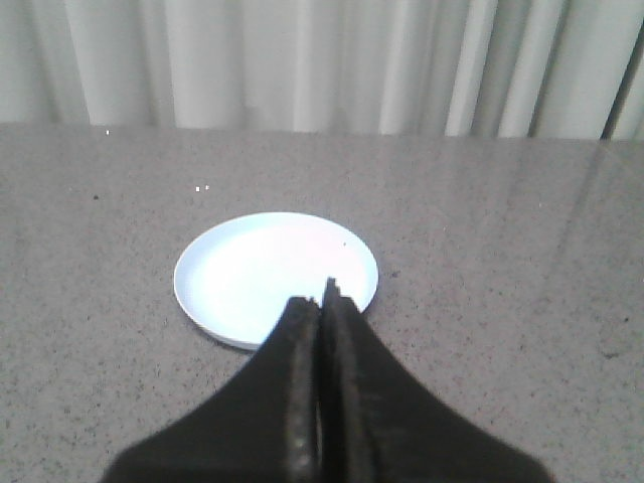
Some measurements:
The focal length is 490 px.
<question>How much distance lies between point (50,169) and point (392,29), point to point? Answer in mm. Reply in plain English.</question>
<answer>My estimate is 491 mm.</answer>
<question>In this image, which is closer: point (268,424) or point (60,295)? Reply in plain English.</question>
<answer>That would be point (268,424).</answer>
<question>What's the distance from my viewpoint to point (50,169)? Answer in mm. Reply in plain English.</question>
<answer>The depth is 639 mm.</answer>
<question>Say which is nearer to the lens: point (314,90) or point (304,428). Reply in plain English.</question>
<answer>Point (304,428) is closest.</answer>
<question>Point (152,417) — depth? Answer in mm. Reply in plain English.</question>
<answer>Looks like 350 mm.</answer>
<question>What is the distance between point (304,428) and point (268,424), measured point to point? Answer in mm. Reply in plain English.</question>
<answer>Looks like 5 mm.</answer>
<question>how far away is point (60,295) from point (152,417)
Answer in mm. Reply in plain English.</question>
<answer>Roughly 167 mm.</answer>
